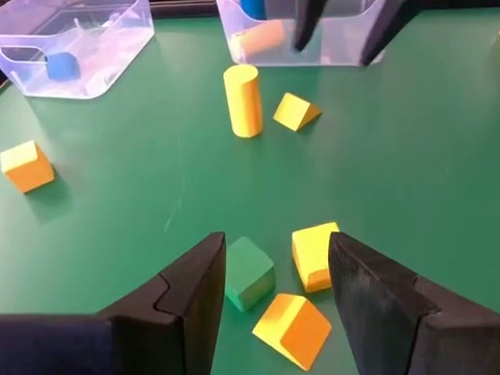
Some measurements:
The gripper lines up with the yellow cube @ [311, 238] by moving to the right.
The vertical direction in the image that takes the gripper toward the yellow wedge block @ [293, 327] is down.
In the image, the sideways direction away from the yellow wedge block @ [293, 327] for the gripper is left.
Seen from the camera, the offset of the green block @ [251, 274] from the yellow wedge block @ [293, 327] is 2.3 cm left, 2.7 cm up and 1.1 cm forward.
